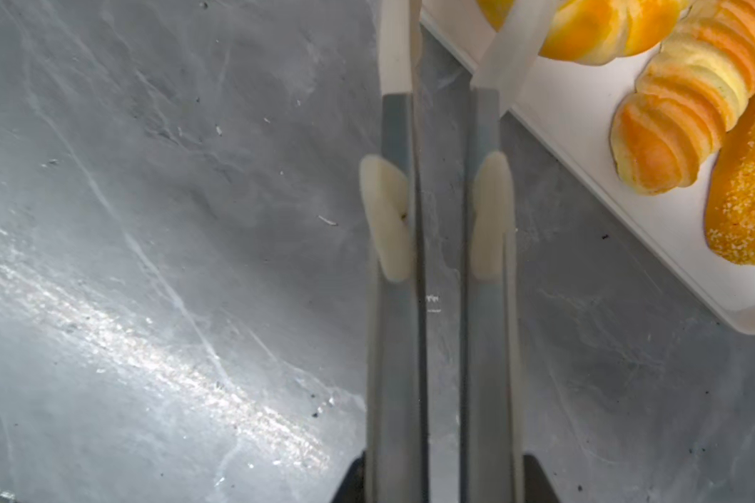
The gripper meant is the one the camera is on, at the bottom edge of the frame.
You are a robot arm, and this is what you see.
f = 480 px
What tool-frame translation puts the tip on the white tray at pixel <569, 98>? Right: 0.063 metres, up: 0.027 metres, forward: 0.164 metres
